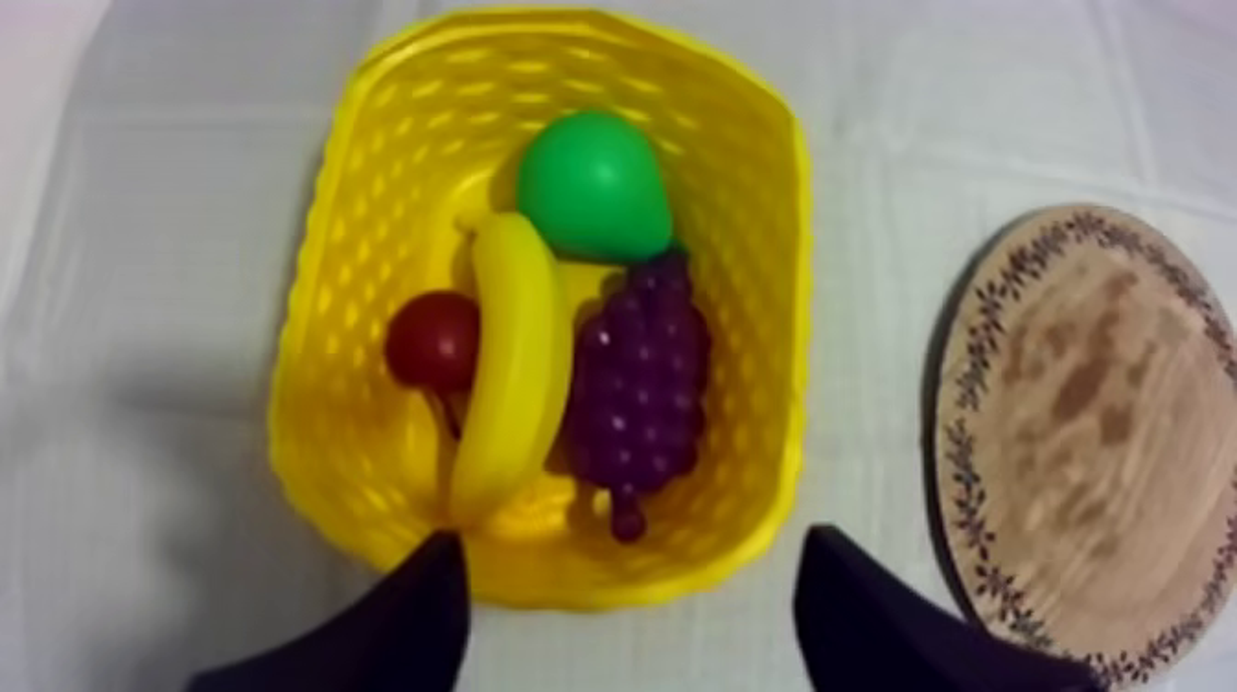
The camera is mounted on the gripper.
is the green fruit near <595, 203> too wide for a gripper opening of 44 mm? yes
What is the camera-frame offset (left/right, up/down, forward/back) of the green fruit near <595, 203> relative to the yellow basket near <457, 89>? right 62 mm, down 53 mm, forward 11 mm
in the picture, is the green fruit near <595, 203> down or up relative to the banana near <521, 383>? up
